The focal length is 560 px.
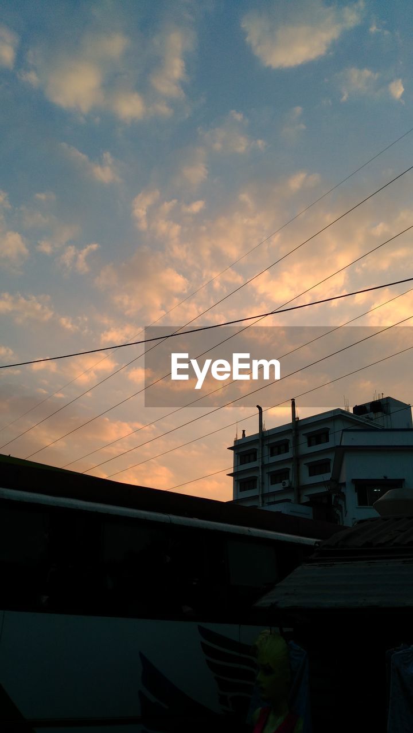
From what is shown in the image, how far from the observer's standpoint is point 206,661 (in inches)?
313

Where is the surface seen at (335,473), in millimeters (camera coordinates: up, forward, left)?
(-8251, 43344, -9933)

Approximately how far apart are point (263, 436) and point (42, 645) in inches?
2446

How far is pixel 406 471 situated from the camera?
38875 mm

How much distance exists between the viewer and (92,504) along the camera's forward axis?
744 centimetres

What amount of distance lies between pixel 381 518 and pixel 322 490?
168 feet

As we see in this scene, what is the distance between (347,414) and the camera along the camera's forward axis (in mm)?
62188

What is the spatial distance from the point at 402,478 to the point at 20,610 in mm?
36240

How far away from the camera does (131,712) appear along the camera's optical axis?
7.01m

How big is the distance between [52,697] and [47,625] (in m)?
0.77

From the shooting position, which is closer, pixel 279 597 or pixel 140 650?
pixel 279 597

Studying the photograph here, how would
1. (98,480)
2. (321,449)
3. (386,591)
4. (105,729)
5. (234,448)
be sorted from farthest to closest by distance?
1. (234,448)
2. (321,449)
3. (98,480)
4. (105,729)
5. (386,591)

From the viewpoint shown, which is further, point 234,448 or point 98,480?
point 234,448

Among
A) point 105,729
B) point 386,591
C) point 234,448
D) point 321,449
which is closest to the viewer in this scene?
point 386,591

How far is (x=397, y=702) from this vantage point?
4.93 meters

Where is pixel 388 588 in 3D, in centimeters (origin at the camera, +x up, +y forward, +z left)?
(-222, 559, -181)

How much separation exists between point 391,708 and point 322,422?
193 ft

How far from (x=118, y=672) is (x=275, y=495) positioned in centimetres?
5841

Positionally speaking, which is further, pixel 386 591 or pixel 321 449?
pixel 321 449

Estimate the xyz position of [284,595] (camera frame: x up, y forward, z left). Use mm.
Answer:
(-2501, 6117, -852)

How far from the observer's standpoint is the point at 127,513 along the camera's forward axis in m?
7.72

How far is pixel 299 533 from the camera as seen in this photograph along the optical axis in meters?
10.5

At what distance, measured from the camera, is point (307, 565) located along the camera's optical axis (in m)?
6.93
